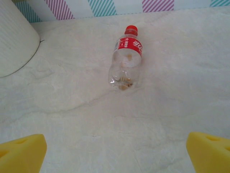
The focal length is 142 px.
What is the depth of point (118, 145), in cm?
25.2
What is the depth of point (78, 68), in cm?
38.1
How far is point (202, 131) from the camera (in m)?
0.23
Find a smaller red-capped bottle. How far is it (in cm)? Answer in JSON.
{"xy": [125, 61], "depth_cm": 26.7}
